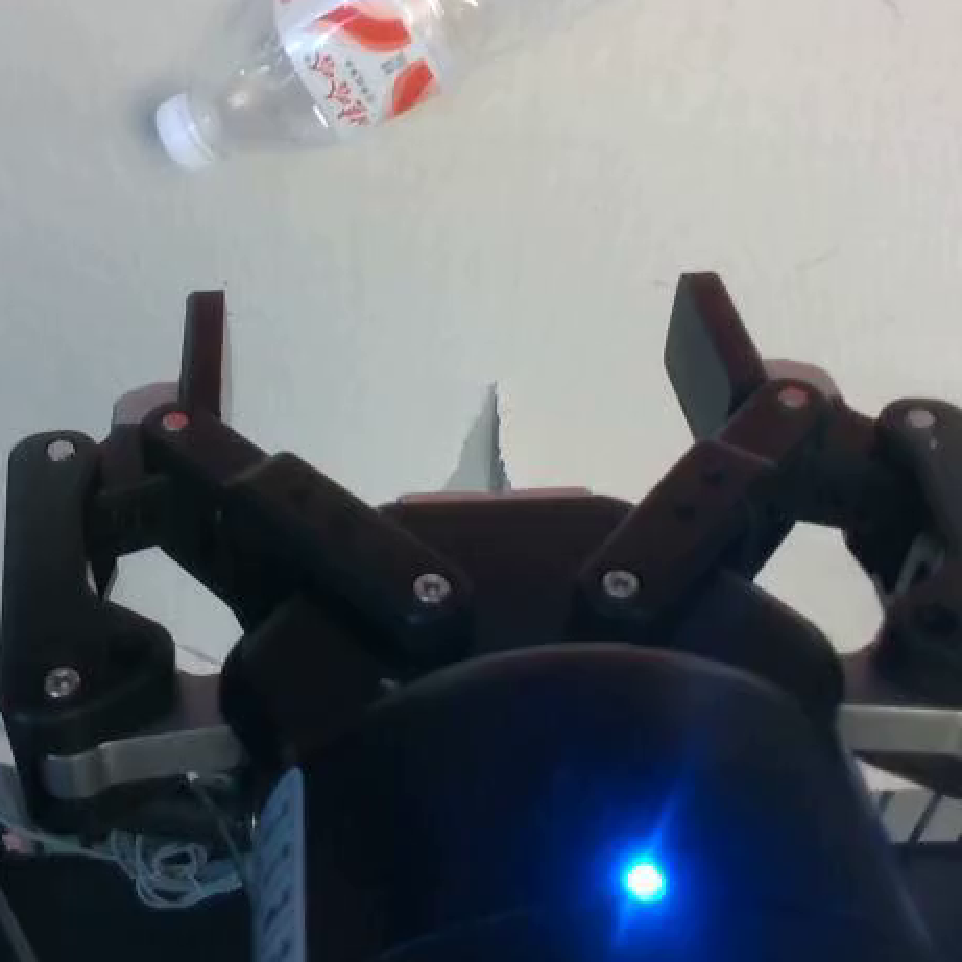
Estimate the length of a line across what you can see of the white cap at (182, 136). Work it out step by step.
Actual size ≈ 3.1 cm
Edges: (165, 100), (198, 167)
Apparent size = √((198 − 165)² + (167 − 100)²) = 75 px
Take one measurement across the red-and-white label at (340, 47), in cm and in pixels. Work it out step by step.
Actual size ≈ 4.7 cm
Edges: (298, 73), (402, 11)
Apparent size = √((402 − 298)² + (73 − 11)²) = 121 px
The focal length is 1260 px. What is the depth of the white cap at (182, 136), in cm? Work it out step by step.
Depth = focal length × actual size ÷ apparent size = 1260 × 3.1 ÷ 75 = 52.1 cm
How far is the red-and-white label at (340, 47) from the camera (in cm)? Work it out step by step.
Depth = focal length × actual size ÷ apparent size = 1260 × 4.7 ÷ 121 = 48.9 cm
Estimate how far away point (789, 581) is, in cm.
80.4
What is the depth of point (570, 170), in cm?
59.9
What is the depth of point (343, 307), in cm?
65.8
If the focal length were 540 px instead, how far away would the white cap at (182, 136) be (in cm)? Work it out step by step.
Depth = focal length × actual size ÷ apparent size = 540 × 3.1 ÷ 75 = 22.3 cm
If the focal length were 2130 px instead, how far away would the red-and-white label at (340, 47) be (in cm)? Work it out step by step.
Depth = focal length × actual size ÷ apparent size = 2130 × 4.7 ÷ 121 = 82.7 cm
